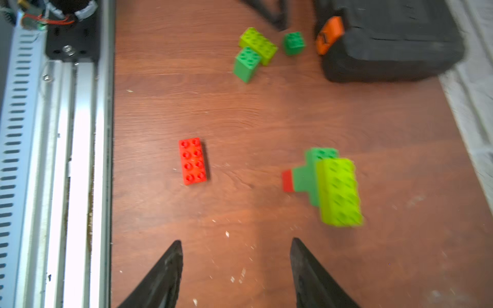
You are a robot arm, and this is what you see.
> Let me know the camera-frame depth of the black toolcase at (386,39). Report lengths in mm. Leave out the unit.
295
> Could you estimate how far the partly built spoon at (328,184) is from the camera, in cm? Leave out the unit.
18.1
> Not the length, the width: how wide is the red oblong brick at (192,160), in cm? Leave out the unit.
3.4
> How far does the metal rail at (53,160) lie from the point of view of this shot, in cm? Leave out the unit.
23.8
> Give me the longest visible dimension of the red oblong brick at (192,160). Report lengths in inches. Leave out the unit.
2.4
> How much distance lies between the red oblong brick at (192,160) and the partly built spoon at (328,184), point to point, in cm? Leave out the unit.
17.8
